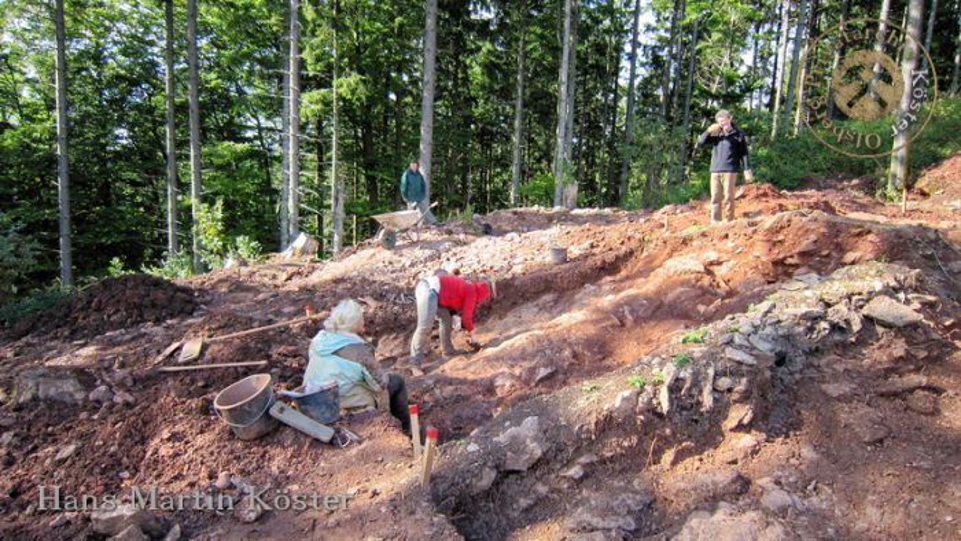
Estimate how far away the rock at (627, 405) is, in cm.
381.8
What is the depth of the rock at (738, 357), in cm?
400.8
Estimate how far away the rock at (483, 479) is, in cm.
358.6
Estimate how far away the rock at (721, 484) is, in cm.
334.6
